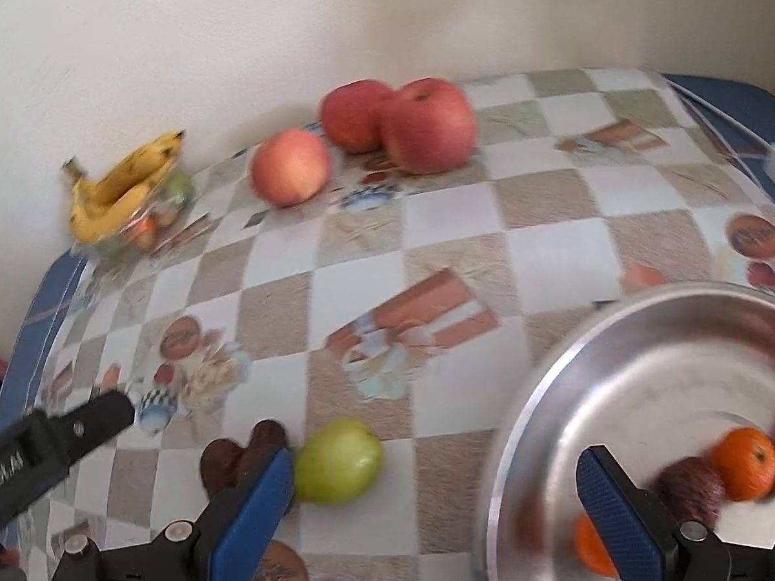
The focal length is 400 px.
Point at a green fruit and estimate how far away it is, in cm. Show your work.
Position in the image: (339, 462)
Endpoints: (310, 437), (361, 493)
Size in pixels = √((361 − 310)² + (493 − 437)²) = 76 px
True size ≈ 3.6 cm
Depth = focal length × true size ÷ size in pixels = 400 × 3.6 ÷ 76 = 18.9 cm
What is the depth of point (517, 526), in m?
0.16
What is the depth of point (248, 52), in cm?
32.1
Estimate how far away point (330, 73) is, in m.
0.36
